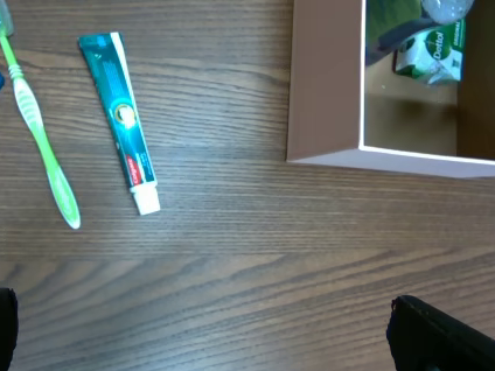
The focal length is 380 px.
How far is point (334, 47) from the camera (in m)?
0.27
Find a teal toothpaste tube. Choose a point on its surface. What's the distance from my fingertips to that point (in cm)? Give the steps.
Where the fingertips would meet: at (201, 308), depth ≈ 9.5 cm
Teal toothpaste tube: at (102, 46), depth ≈ 29.2 cm
Ahead = object depth − fingertip depth = 29.2 − 9.5 = 19.7 cm
Right of the fingertips ≈ -7.9 cm
Down from the fingertips ≈ -13.3 cm
Straight-line distance = √(ahead² + right² + down²) = √(19.7² + (-7.9)² + (-13.3)²) = 25.0 cm
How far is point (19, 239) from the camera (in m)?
0.28
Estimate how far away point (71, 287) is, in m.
0.28
